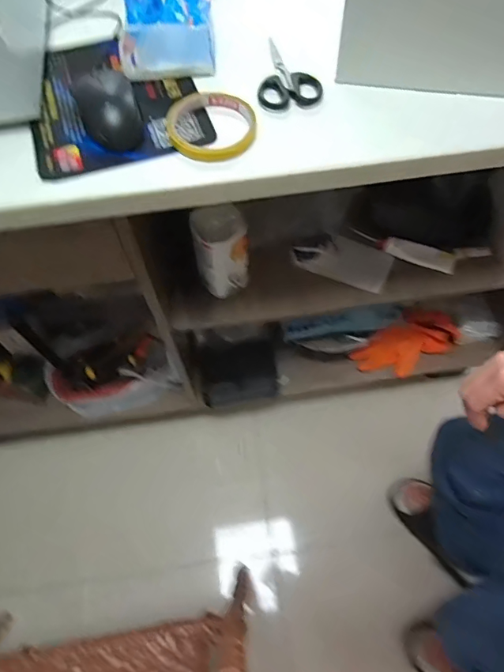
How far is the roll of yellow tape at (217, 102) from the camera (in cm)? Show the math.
Edges: (165, 127), (256, 127)
Physical size: about 9.2 cm
Size in pixels = 256 - 165 = 91 px
Focal length: about 460 px
Distance = focal length * physical size / size in pixels = 460 * 9.2 / 91 = 46.5 cm
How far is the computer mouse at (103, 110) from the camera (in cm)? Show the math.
Edges: (95, 70), (123, 153)
Physical size: about 8.8 cm
Size in pixels = sqrt((123 - 95)^2 + (153 - 70)^2) = 88 px
Distance = focal length * physical size / size in pixels = 460 * 8.8 / 88 = 46.0 cm
